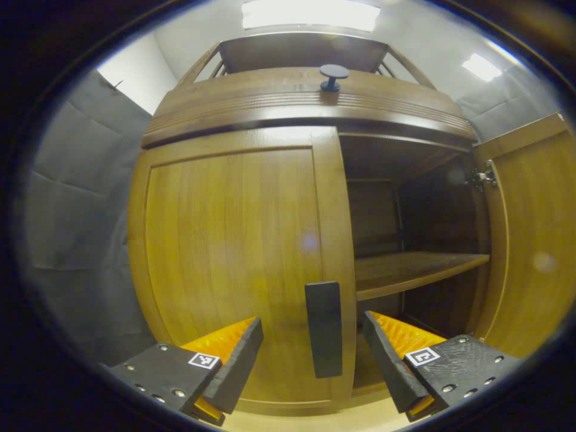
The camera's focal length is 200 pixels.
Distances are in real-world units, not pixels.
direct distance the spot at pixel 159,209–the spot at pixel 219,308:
15.2 cm
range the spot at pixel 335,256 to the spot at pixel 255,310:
11.3 cm
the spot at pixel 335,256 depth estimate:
19.7 cm
